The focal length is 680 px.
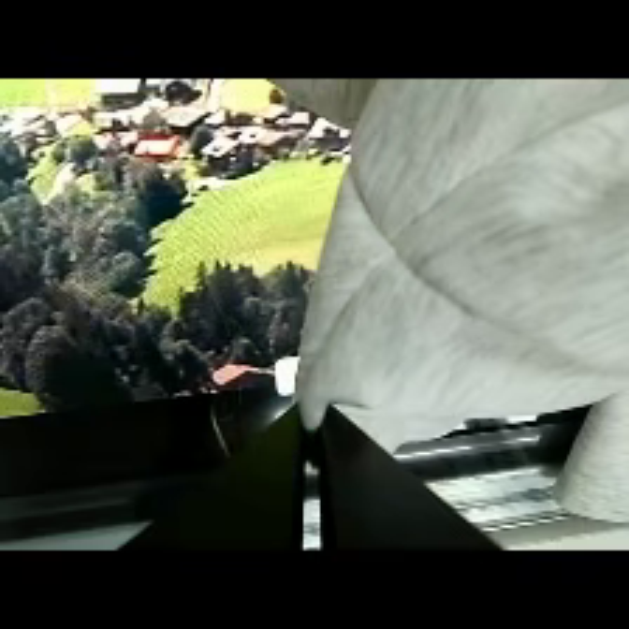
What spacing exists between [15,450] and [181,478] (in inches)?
2.77

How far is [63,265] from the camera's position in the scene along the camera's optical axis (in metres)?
0.249

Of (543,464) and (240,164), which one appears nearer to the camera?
(240,164)

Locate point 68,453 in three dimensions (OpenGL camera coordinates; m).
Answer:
(-0.095, -0.054, -0.286)

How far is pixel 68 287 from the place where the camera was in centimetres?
25.3

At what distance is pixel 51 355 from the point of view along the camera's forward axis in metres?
0.264

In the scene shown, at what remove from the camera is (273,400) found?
0.934 ft

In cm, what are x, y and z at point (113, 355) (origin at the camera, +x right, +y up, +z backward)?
(-7.1, -1.2, -26.7)

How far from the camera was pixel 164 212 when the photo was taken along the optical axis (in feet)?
0.801

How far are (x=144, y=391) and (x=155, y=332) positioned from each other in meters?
0.028

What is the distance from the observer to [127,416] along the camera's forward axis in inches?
11.09

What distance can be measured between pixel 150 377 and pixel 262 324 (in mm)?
51

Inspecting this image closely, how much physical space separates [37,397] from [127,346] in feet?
0.143

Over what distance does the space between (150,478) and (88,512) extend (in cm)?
3.3

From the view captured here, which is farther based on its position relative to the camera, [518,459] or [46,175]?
[518,459]

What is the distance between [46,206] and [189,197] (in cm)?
5.0

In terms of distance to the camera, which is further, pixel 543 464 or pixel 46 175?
pixel 543 464

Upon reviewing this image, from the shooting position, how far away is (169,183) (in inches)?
9.44

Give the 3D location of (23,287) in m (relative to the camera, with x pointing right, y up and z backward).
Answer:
(-0.100, 0.014, -0.251)

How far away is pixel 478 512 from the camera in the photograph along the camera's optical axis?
338mm

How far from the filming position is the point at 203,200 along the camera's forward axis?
0.243m
